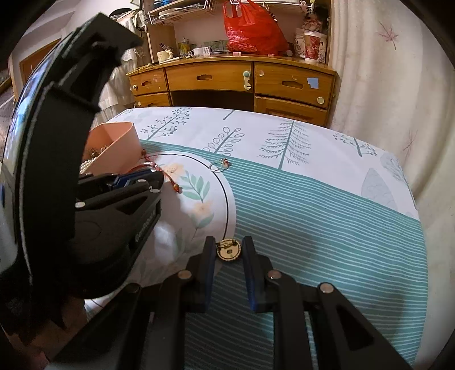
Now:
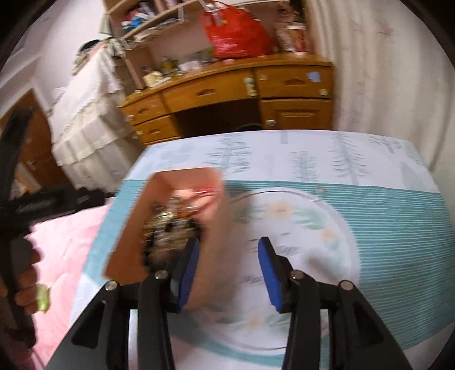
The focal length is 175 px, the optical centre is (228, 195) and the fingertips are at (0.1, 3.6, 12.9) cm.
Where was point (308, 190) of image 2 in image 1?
[211, 160]
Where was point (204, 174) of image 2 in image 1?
[124, 127]
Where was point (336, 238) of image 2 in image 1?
[210, 214]
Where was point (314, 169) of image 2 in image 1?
[235, 144]
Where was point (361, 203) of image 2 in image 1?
[269, 187]
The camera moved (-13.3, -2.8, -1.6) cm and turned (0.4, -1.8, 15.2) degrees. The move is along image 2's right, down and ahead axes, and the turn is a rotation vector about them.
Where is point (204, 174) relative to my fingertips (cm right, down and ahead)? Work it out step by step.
Match in image 1: (124, 127)
Lens distortion: too large to triangulate
Estimated depth ≈ 24.1 cm
Right of the camera ≈ -3.3 cm
Down from the camera ≈ -3.1 cm
From the fingertips = (right, down, depth) − fingertips = (-3.3, -3.1, 24.1) − (0.1, 3.6, 12.9) = (-3.4, -6.7, 11.2) cm
Between the fingers? no
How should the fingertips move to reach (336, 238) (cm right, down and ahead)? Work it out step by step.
Match in image 1: (210, 214)
Lens distortion: too large to triangulate
Estimated depth ≈ 17.1 cm
Right of the camera ≈ 12.6 cm
Down from the camera ≈ 4.9 cm
From the fingertips = (right, down, depth) − fingertips = (12.6, 4.9, 17.1) − (0.1, 3.6, 12.9) = (12.5, 1.3, 4.2) cm
Between the fingers? no
